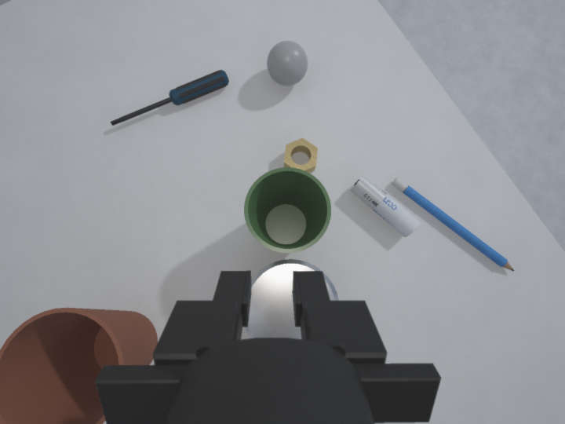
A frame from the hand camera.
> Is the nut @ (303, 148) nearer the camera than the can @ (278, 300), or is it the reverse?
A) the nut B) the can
B) the can
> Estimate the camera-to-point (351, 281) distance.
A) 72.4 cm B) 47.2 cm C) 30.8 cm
C) 30.8 cm
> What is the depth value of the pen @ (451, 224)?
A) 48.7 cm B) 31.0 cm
B) 31.0 cm
